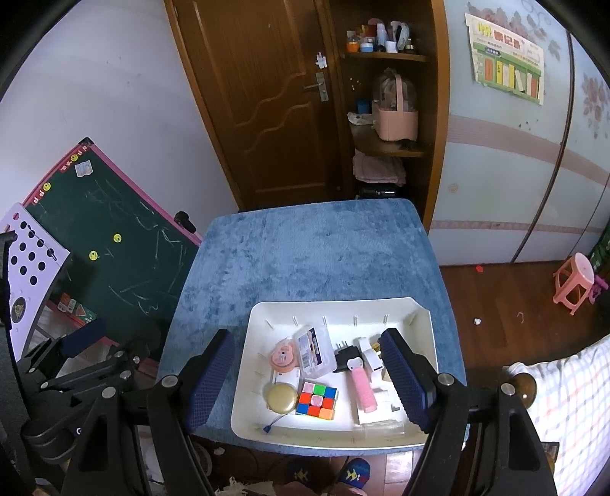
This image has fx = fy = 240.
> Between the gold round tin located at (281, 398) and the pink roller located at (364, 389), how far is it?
134 mm
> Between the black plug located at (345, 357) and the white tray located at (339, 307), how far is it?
88 mm
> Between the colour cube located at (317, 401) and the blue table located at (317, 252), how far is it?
358 mm
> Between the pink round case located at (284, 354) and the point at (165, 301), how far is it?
500 mm
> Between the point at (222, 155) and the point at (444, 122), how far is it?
1379 mm
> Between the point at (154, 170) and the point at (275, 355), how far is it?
1042 mm
